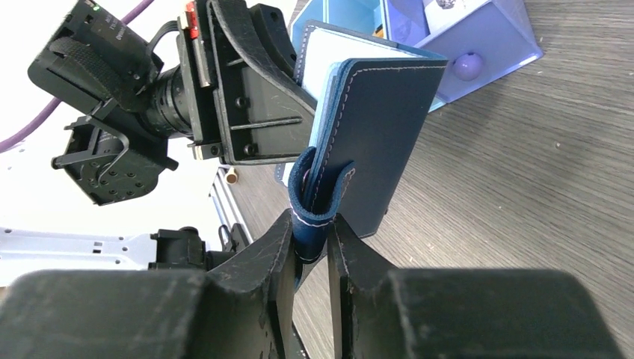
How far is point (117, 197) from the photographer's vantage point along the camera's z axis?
0.290 metres

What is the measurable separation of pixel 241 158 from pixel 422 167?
162 mm

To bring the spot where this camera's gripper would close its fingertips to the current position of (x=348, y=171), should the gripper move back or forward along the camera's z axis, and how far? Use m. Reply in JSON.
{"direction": "back", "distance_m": 0.022}

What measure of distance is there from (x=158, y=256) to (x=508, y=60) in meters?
0.445

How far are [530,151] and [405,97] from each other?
0.459 feet

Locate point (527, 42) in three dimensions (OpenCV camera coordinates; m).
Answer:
(0.136, -0.090, 0.209)

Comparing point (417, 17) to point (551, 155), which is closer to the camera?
point (551, 155)

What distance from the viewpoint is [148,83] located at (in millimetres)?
246

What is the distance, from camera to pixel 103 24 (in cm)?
21.4

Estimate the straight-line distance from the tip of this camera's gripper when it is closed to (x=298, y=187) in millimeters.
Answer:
37

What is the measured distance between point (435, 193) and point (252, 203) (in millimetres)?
368

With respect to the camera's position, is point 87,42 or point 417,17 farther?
point 417,17

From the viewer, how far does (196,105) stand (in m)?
0.201

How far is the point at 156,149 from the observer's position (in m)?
0.280

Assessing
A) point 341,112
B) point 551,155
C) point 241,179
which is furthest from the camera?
point 241,179

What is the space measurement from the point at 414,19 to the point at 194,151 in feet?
0.704

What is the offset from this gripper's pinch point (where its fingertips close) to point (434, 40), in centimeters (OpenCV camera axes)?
(7.7, -10.7, 5.6)

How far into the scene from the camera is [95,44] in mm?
214

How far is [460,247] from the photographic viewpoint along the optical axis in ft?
0.793

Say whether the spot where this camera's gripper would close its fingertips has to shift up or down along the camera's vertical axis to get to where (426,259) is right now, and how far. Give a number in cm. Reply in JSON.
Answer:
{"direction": "down", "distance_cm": 4.7}

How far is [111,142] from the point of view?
0.272 meters

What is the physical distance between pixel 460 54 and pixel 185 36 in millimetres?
179

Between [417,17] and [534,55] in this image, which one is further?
[417,17]

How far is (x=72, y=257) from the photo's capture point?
381 mm

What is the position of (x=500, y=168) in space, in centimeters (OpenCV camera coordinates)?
(12.9, -0.8, 22.9)

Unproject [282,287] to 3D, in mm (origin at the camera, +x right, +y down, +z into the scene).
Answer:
(-9, 28, 85)

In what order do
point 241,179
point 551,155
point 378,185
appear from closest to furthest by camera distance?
point 378,185 < point 551,155 < point 241,179
